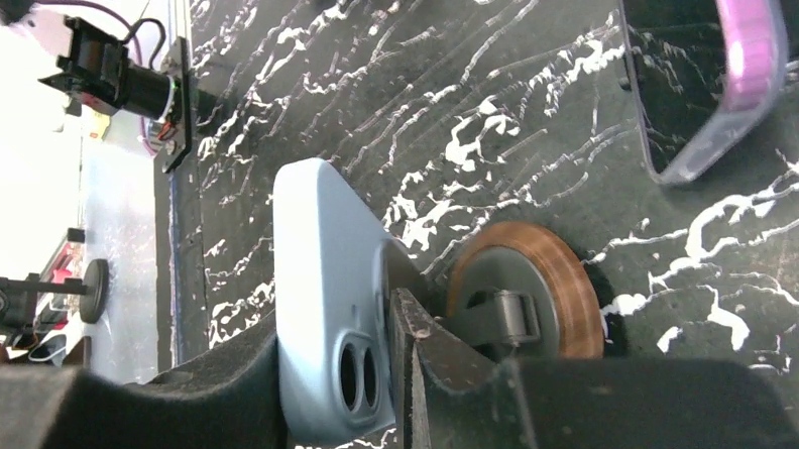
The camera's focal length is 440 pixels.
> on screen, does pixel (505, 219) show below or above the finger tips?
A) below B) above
B
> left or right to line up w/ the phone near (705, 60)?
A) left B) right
B
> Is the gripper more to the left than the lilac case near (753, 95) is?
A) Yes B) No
A
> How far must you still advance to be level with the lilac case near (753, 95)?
0.9 cm
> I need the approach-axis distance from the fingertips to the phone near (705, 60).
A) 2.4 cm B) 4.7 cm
A
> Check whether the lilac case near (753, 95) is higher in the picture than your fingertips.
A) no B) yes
B
